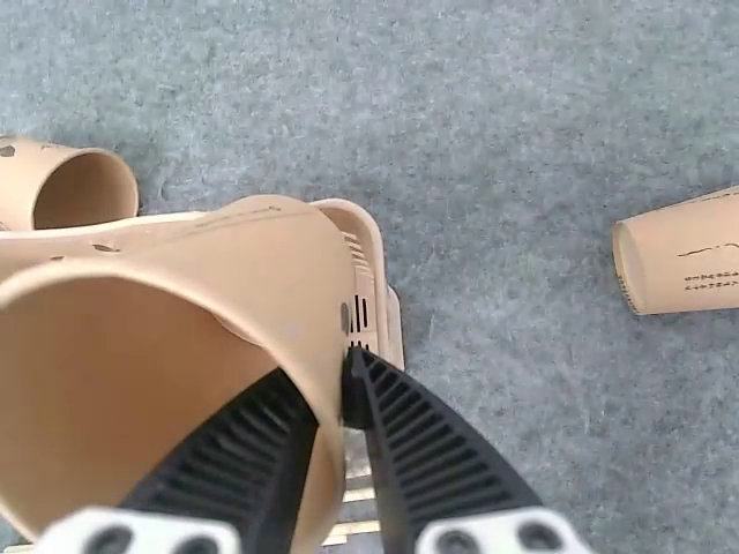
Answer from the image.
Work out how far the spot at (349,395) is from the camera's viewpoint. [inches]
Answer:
4.8 in
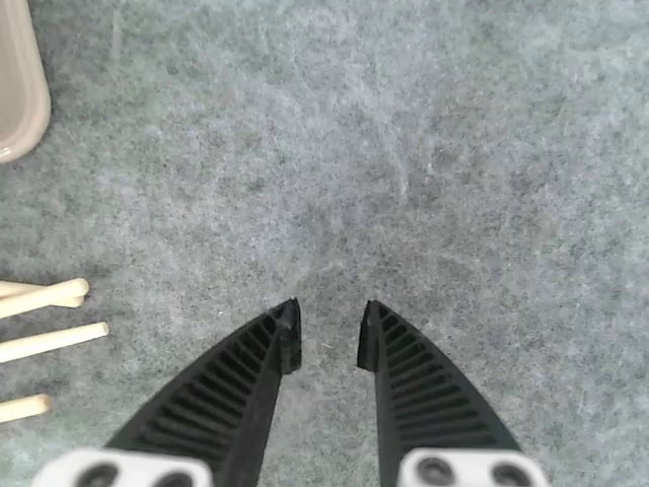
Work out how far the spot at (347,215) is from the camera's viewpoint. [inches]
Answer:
5.9 in
